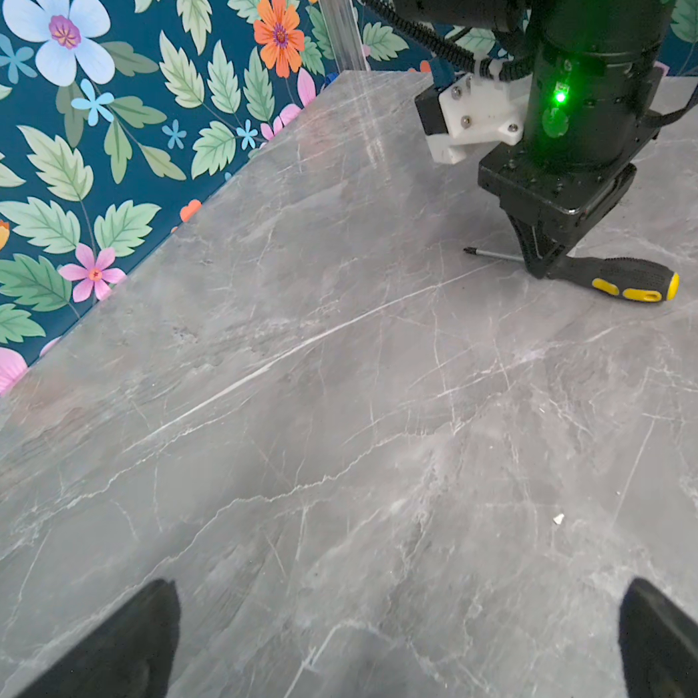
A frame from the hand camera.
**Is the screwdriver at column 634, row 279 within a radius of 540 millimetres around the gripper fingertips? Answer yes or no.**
Yes

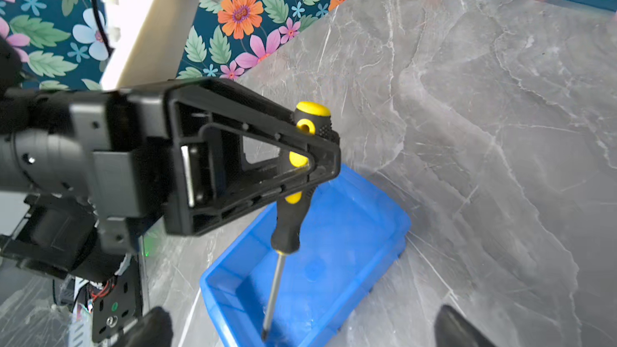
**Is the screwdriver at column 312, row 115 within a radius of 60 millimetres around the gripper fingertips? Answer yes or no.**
No

